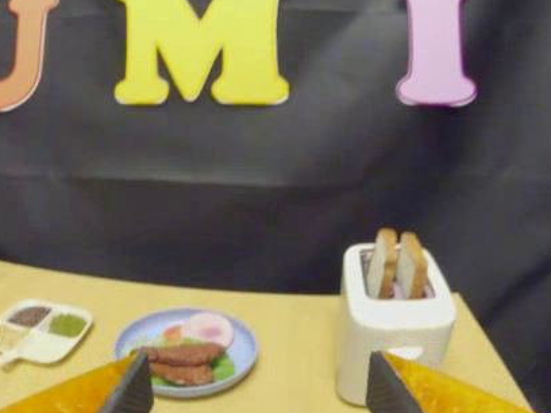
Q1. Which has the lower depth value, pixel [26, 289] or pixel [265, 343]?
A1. pixel [265, 343]

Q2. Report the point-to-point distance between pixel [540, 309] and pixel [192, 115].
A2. 92.6 centimetres

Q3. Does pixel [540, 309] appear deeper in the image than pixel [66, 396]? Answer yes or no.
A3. yes

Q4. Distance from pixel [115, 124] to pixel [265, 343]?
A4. 54.1 centimetres

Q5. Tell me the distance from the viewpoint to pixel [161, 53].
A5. 76.4 centimetres

